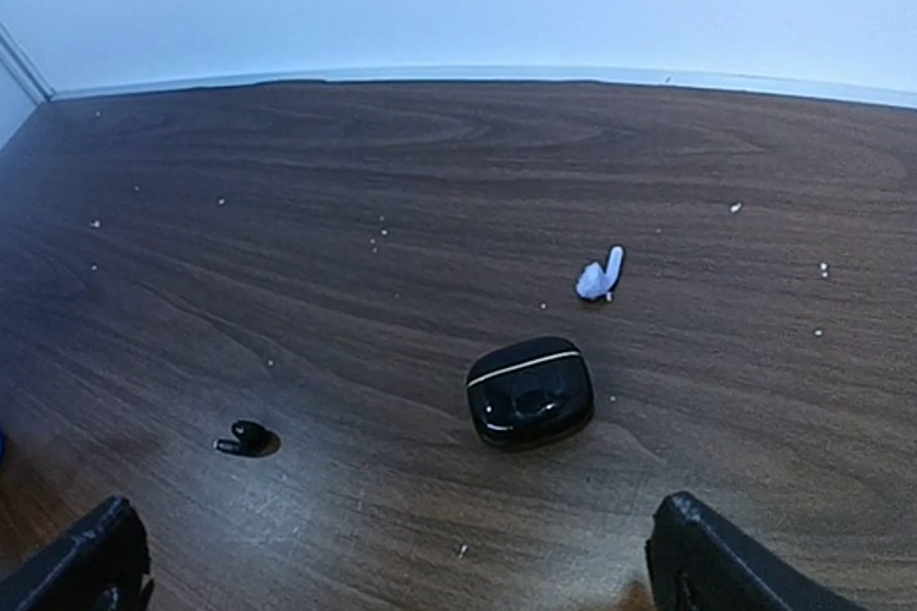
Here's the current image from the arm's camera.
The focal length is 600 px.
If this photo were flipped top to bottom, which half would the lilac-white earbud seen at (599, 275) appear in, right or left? Right
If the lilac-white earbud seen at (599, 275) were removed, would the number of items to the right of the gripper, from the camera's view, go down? Yes
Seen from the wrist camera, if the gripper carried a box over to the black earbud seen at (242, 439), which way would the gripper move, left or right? Left
